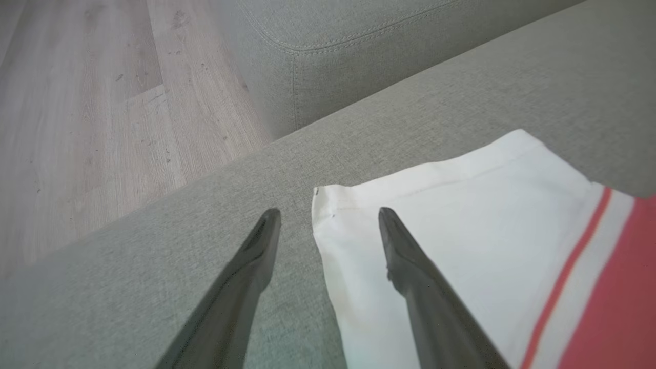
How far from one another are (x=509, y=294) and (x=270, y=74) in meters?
0.33

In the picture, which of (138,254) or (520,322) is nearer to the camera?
(520,322)

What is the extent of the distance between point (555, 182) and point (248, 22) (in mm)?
373

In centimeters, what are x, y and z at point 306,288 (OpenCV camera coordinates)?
(-1.0, 4.7, 12.5)

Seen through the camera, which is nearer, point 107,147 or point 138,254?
point 138,254

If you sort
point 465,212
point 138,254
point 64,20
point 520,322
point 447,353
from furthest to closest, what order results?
1. point 64,20
2. point 138,254
3. point 465,212
4. point 520,322
5. point 447,353

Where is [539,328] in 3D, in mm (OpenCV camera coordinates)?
(86, 54, 97)

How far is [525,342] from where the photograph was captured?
96mm

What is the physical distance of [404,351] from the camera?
0.333 ft

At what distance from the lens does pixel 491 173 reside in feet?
0.46

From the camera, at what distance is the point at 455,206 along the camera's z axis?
0.434ft

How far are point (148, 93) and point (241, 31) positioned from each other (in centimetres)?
63.2

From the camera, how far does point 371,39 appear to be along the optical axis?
0.938ft

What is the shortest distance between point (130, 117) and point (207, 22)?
483mm

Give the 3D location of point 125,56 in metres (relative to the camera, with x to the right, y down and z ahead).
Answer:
(-0.750, -0.517, 0.895)

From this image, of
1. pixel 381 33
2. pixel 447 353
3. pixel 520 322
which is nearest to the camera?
pixel 447 353

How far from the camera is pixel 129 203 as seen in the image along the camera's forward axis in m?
0.61

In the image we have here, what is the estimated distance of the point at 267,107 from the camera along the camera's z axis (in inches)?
14.46

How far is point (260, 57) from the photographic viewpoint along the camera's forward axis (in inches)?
12.66

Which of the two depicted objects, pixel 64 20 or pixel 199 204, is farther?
pixel 64 20

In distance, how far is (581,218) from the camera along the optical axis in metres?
0.12

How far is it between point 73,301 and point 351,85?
316mm

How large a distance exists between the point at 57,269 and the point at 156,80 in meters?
0.86
